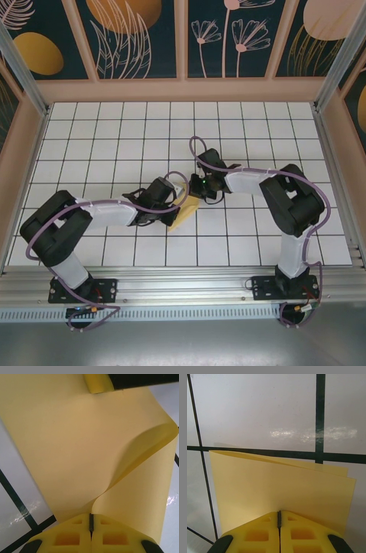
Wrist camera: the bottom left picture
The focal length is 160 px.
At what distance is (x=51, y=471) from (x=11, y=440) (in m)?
0.03

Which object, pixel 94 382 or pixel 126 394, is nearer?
pixel 94 382

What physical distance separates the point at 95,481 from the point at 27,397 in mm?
66

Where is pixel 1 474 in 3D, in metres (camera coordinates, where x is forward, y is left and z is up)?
(0.090, 0.049, -0.006)

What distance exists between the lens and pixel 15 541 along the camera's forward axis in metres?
0.09

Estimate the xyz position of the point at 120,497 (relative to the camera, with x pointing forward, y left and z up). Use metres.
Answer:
(0.098, -0.019, -0.021)

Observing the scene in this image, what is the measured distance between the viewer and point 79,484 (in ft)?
0.32

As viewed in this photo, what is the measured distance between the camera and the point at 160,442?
10.8 cm

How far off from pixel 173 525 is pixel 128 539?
0.188 ft

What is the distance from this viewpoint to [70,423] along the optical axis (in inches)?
3.91

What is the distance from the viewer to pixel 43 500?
0.09 metres

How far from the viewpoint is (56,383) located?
0.328 ft

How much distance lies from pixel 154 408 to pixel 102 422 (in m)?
0.04

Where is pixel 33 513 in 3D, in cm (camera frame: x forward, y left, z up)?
(9.1, 3.2, -2.8)

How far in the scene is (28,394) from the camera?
9.6cm

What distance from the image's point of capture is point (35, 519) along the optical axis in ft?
0.30

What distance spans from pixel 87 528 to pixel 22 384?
0.09 m

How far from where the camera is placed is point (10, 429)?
0.09 metres

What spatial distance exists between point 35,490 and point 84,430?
4.6 centimetres

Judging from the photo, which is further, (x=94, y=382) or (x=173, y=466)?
(x=173, y=466)

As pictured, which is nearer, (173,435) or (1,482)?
(1,482)
